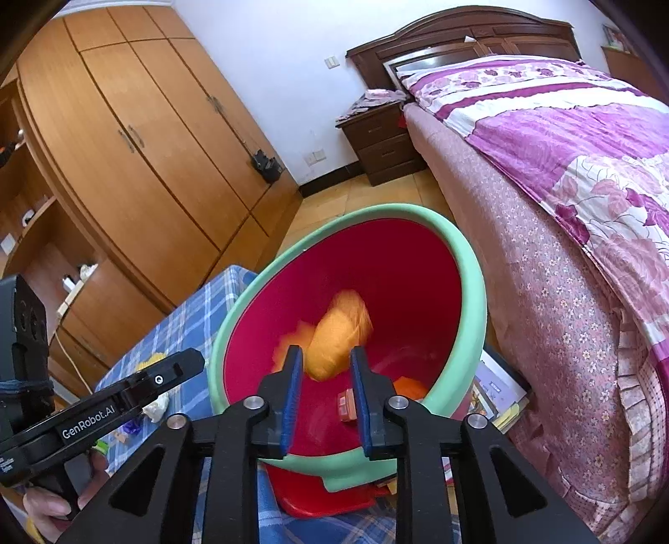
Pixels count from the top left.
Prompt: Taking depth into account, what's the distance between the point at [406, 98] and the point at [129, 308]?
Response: 1.871 metres

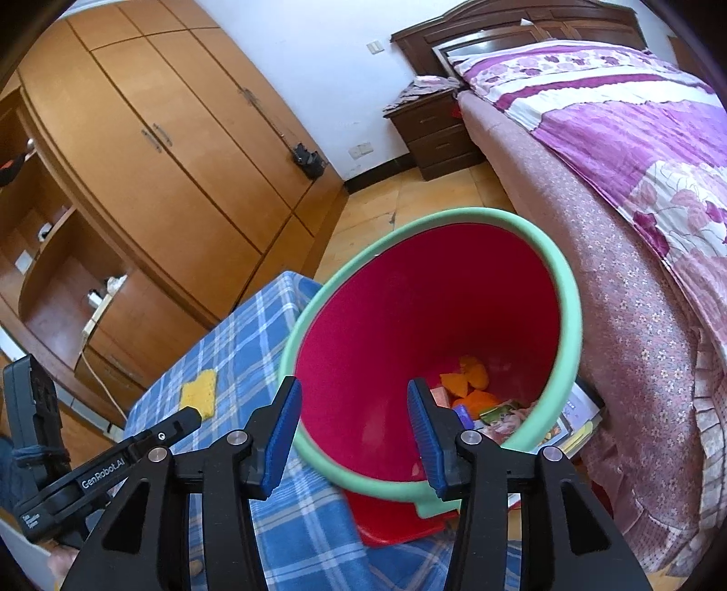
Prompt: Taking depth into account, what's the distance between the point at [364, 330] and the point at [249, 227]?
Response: 1.085 metres

